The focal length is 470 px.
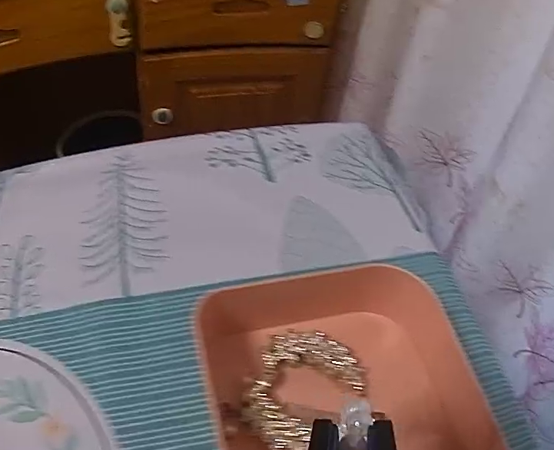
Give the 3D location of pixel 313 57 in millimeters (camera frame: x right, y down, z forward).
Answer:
(57, -308, 830)

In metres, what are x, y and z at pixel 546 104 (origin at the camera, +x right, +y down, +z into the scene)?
(0.220, -0.111, 0.344)

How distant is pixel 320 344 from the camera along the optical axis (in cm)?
25.9

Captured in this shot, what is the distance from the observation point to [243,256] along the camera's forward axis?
1.030 feet

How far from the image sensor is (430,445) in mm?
225

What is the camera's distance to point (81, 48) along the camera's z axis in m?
0.722

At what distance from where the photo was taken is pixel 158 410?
236 mm

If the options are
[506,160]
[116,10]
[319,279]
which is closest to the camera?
[319,279]

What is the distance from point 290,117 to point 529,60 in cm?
58.4

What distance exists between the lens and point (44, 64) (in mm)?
725

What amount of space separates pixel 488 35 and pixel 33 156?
0.811 meters

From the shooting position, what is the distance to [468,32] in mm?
459

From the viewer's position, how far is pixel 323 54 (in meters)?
0.828

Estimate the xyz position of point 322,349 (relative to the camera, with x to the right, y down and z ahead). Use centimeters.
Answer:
(2.5, 6.9, 25.7)

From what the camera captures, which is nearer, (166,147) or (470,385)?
(470,385)

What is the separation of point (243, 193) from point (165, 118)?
22.41 inches

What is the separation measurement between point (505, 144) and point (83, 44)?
670 mm

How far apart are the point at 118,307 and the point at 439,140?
45.8 cm

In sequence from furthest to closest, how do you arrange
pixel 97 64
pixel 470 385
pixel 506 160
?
1. pixel 97 64
2. pixel 506 160
3. pixel 470 385

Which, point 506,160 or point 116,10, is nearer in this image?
point 506,160

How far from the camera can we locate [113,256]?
0.308m

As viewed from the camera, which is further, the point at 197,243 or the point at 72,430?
the point at 197,243

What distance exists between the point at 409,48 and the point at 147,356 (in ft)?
1.521
